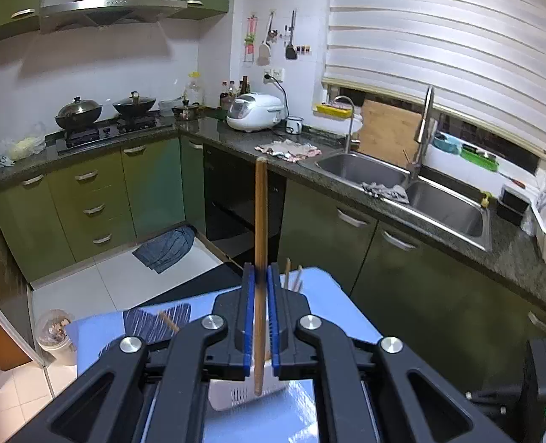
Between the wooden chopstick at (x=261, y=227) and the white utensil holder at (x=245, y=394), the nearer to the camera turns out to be the wooden chopstick.
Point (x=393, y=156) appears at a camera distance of 115.0 centimeters.
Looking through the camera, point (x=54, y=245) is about 116.7 centimeters away.
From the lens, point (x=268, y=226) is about 122.3 centimeters away.
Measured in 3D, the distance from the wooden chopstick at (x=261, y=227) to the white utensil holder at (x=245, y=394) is 31.3 centimeters.
